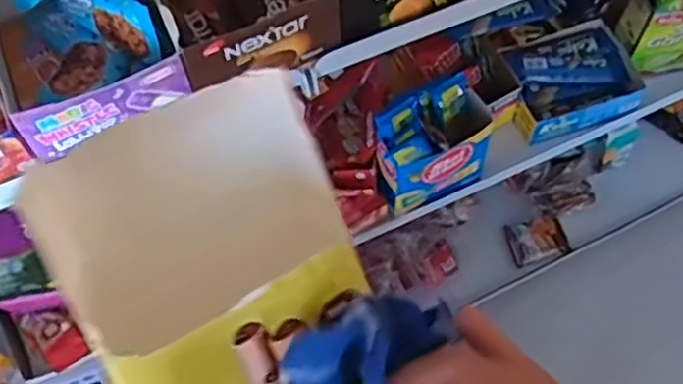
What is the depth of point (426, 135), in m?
0.86
